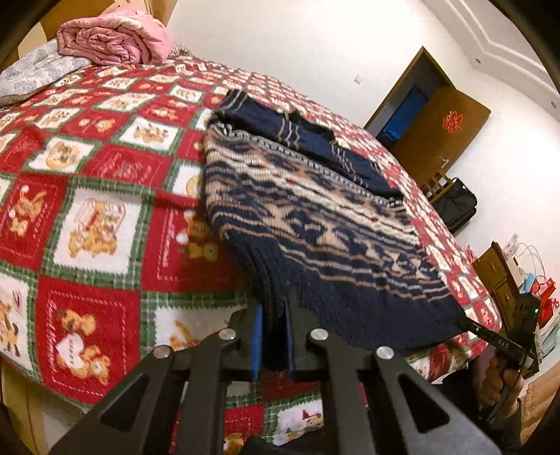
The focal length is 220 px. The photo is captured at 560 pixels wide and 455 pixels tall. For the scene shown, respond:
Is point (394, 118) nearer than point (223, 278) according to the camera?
No

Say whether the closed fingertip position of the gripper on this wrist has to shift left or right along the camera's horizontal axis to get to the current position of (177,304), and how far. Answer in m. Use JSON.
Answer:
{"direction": "left", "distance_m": 0.068}

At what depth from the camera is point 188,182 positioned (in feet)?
0.663

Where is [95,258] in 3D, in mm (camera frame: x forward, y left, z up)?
(119, 135, -15)

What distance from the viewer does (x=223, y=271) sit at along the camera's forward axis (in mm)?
165

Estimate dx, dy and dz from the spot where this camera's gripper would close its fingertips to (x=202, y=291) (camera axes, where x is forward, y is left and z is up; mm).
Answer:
(19, 53, -4)

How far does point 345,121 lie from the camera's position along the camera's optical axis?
126.5 centimetres

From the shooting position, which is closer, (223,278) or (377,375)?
(377,375)

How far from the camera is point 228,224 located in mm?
135

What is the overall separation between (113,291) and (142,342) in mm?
42

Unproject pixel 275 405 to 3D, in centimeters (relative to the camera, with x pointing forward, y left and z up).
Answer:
(13.2, -0.2, -13.3)

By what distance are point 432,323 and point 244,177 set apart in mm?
331

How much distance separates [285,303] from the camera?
4.01 inches

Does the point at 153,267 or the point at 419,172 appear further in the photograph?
the point at 419,172

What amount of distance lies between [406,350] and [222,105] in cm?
50.8

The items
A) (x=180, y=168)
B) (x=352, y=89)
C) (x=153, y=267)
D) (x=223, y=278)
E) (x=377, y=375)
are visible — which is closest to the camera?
(x=377, y=375)

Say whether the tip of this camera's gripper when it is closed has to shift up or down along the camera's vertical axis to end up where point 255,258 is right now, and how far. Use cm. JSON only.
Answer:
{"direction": "up", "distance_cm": 2.5}

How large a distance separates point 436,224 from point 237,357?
2.937ft

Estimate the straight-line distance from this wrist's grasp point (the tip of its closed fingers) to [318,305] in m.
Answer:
0.057

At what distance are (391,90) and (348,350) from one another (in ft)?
9.564

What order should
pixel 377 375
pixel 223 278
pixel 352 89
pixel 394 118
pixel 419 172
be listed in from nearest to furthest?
pixel 377 375 → pixel 223 278 → pixel 352 89 → pixel 419 172 → pixel 394 118

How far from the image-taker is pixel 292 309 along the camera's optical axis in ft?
0.312

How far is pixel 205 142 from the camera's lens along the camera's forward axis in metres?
0.241

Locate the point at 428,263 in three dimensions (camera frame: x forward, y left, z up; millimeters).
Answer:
(342, -308, -48)

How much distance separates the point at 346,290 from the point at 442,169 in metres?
2.744

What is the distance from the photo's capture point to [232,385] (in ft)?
0.420

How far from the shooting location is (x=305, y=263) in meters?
0.192
